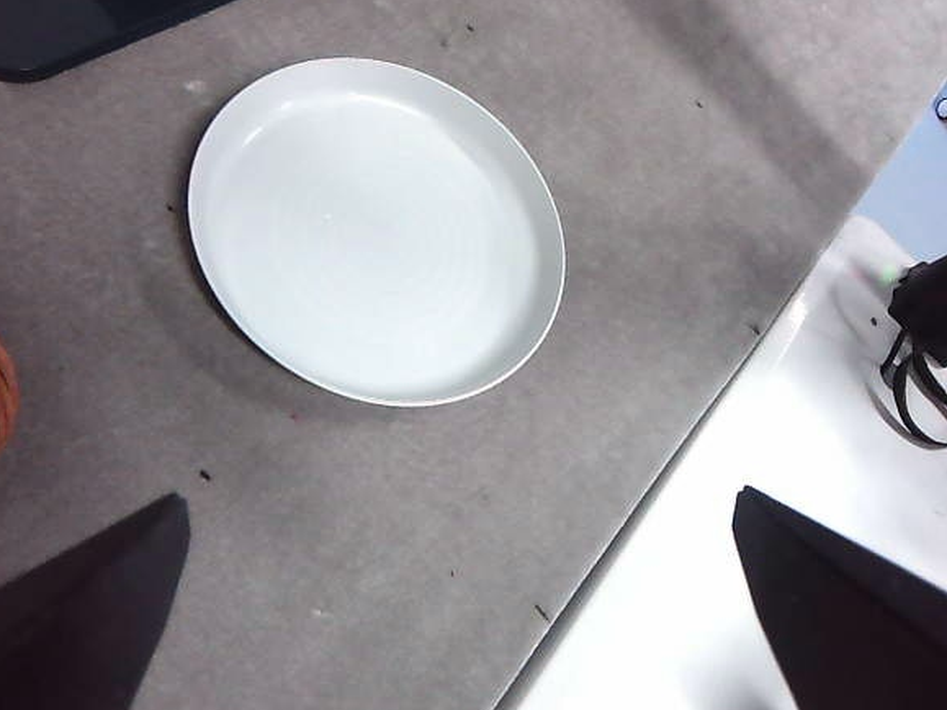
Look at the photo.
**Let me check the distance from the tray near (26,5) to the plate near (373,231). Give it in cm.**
19 cm.

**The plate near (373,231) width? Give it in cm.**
19 cm.

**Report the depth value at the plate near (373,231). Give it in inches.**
15 in.

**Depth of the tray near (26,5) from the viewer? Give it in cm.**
34 cm.

